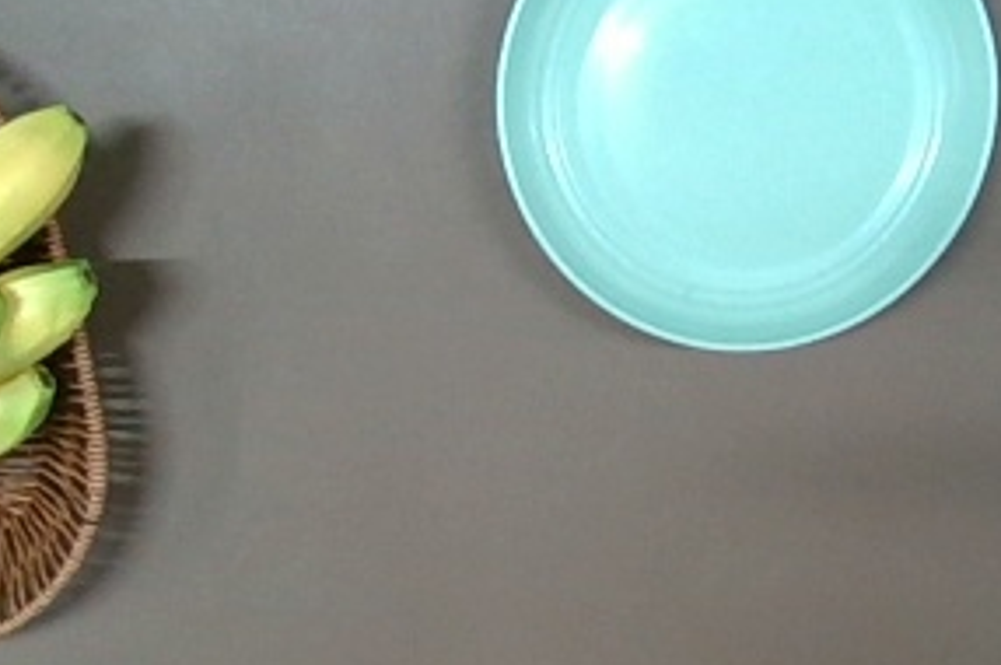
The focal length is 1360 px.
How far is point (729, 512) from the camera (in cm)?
60.6
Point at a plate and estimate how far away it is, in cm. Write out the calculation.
Location: (750, 47)
Opposite edges: (498, 94), (995, 94)
Span in pixels = 995 − 498 = 497 px
True span ≈ 19.8 cm
Distance from the camera = focal length × true span / span in pixels = 1360 × 19.8 / 497 = 54.2 cm
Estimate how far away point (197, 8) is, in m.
0.559
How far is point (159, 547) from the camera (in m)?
0.618
